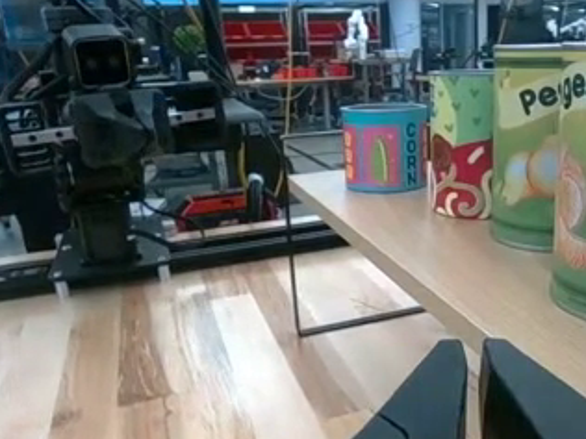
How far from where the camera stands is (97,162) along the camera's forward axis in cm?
57.7

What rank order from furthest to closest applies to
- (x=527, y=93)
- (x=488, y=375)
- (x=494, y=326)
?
(x=527, y=93)
(x=494, y=326)
(x=488, y=375)

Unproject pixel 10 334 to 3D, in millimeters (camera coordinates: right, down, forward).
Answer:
(-267, 113, 636)

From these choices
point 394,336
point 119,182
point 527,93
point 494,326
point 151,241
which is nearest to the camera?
point 494,326

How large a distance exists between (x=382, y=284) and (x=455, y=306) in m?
0.42

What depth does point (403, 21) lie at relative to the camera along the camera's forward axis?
3694 mm

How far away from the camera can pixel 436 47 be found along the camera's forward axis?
146.03 inches

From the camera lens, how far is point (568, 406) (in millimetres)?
70

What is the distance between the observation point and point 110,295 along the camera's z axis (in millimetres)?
716

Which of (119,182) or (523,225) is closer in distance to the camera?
(523,225)

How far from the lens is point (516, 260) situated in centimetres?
28.3

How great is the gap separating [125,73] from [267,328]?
269 millimetres

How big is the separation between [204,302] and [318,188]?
0.25 m

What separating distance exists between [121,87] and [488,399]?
568mm

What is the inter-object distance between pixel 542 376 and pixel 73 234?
823 mm

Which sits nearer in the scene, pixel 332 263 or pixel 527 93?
pixel 527 93

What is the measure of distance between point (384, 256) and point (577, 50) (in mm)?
150

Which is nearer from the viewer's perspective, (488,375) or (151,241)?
(488,375)

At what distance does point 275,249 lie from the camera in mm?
793

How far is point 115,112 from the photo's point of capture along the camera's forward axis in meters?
0.57

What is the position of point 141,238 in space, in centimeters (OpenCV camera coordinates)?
(-18.2, 2.5, 80.1)

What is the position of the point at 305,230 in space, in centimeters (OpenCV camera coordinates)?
(2.0, 1.6, 83.9)

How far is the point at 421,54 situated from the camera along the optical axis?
12.189 feet
